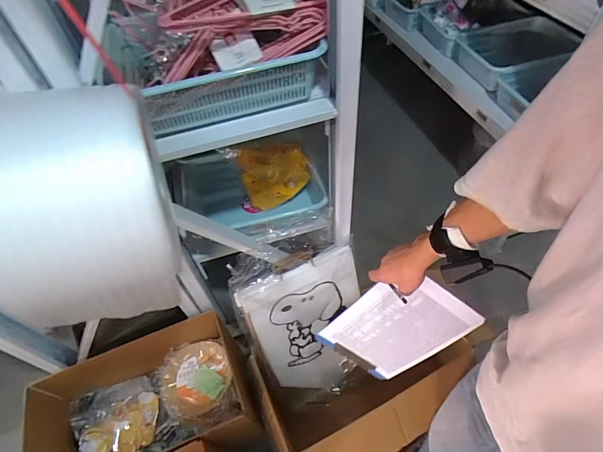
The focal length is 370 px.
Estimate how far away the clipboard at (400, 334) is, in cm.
77.5
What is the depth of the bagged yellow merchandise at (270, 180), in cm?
114.2
